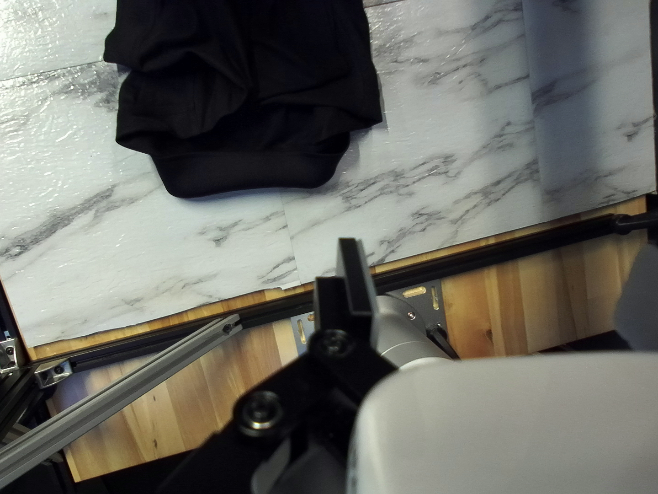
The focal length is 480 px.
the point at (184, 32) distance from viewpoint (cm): 45
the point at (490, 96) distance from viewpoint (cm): 56
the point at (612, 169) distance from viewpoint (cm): 62
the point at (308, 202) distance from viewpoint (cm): 54
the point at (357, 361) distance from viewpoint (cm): 10
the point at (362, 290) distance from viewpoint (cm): 12
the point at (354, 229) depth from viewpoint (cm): 56
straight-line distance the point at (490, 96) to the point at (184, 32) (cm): 34
